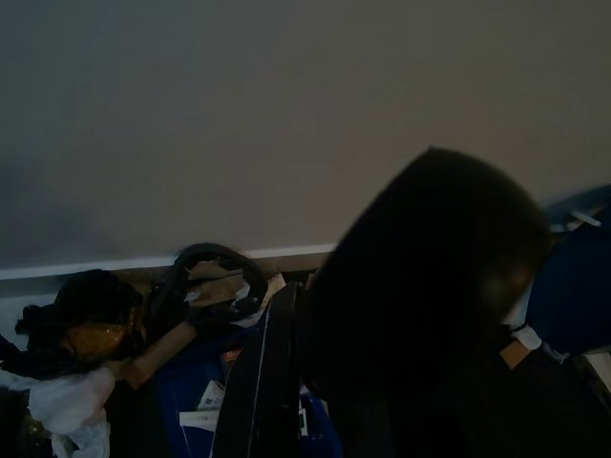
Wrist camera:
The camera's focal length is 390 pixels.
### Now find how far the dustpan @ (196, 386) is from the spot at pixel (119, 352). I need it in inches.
5.0 inches

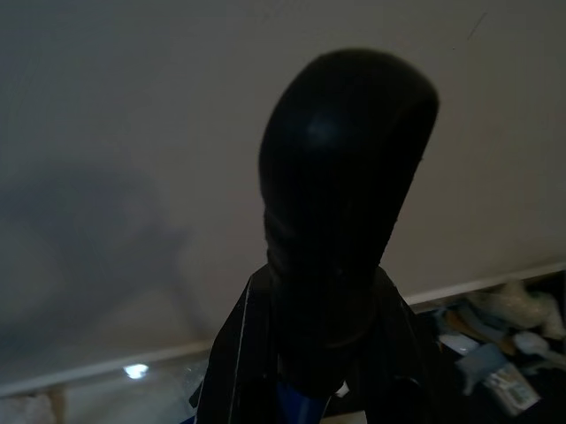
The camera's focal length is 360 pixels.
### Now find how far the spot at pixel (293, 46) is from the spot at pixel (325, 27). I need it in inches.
0.8 inches

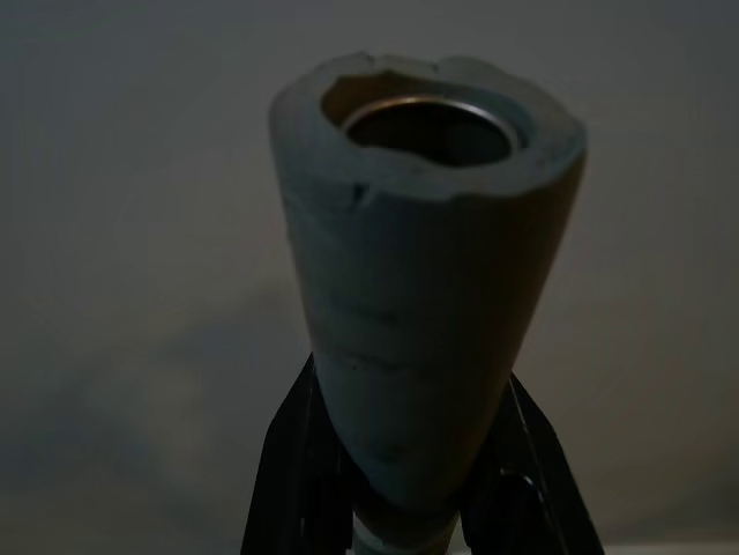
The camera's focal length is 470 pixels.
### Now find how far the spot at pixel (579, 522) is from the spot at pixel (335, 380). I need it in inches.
1.5 inches

